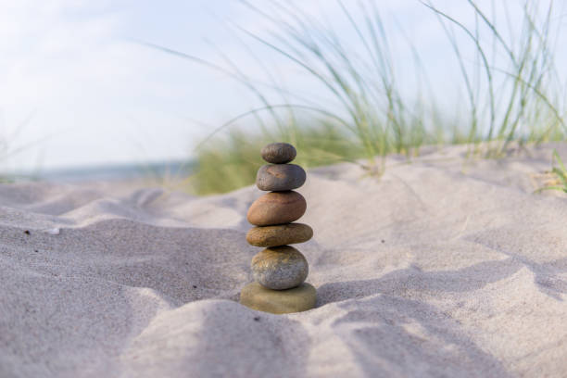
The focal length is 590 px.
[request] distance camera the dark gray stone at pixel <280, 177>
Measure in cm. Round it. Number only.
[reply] 62
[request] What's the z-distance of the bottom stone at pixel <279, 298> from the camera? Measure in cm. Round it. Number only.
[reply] 61
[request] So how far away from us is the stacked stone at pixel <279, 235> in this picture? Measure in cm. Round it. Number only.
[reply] 62
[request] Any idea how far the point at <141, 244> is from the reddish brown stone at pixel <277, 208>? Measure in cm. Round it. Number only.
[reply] 22
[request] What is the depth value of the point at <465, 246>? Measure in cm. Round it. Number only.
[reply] 72
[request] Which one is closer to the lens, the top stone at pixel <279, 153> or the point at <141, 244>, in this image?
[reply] top stone at pixel <279, 153>
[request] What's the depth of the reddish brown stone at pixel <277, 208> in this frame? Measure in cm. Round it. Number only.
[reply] 62
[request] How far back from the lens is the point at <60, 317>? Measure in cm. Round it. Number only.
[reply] 52
